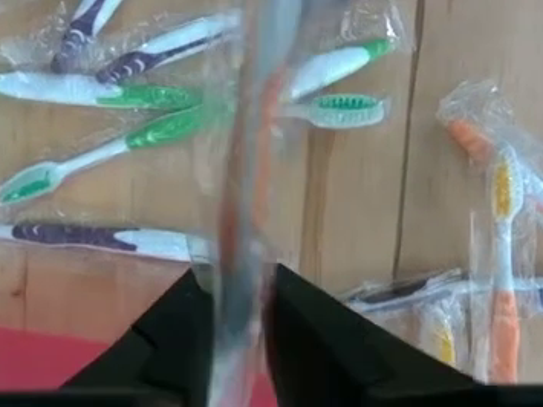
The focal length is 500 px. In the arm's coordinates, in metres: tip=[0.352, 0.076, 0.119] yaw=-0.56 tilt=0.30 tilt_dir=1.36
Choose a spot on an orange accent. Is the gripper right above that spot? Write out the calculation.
Orange accent: at (503, 343)
Spot straight below the gripper: (250, 222)
Error right in the image: about 0.115 m
Error up in the image: about -0.054 m
Image right, in the arm's axes = (cos(yaw), sin(yaw)) = (cos(-0.56), sin(-0.56)) = (0.847, -0.531)
Image up, in the arm's axes = (-sin(yaw), cos(yaw)) = (0.531, 0.847)
Move = error right * image right + error up * image up = 0.115 * (0.847, -0.531) + (-0.054) * (0.531, 0.847) = (0.069, -0.107) m
Goal = tip + move = (0.352, 0.076) + (0.069, -0.107) = (0.421, -0.031) m
Length of the move = sqrt(0.069^2 + (-0.107)^2) = 0.127 m
Lined up (within 0.02 m)? 0.127 >= 0.02, so no
